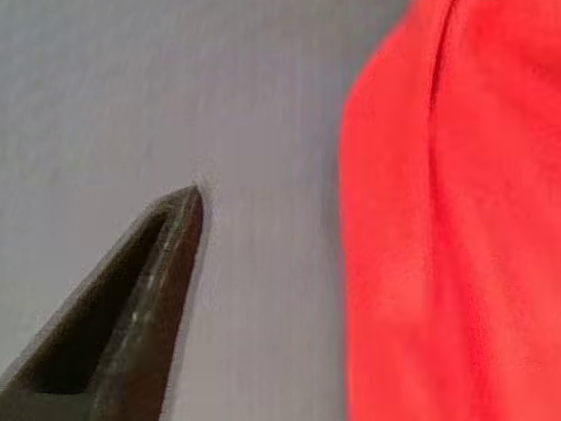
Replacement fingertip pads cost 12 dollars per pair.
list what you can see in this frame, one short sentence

A dark pointed gripper finger, a piece of red fabric and a grey surface are in view.

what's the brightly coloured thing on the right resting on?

A grey surface

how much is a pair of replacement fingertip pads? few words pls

12 dollars

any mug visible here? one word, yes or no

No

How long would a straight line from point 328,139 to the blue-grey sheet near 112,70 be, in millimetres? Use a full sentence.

A string stretched from point 328,139 to the blue-grey sheet near 112,70 would measure 80 mm.

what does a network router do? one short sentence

A router forwards data packets between different networks.

